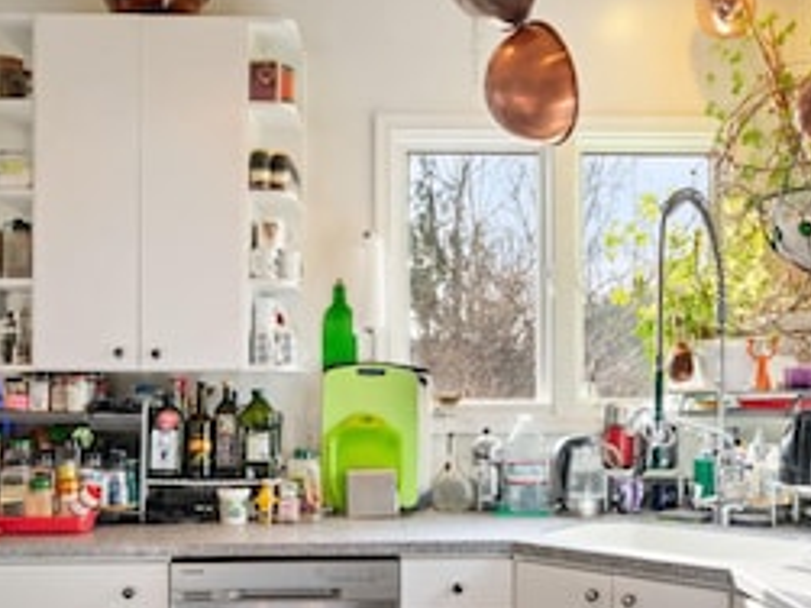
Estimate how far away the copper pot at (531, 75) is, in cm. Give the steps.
Endpoints: (534, 19), (535, 143)
Physical size ≈ 33.6 cm
Size in the image = √((535 − 534)² + (143 − 19)²) = 124 px
Focal length ≈ 890 px
Depth = focal length × physical size / size in the image = 890 × 33.6 / 124 = 241.2 cm
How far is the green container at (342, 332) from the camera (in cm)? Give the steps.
Endpoints: (339, 282), (339, 367)
Physical size ≈ 28.7 cm
Size in the image = 367 − 282 = 85 px
Depth = focal length × physical size / size in the image = 890 × 28.7 / 85 = 300.5 cm
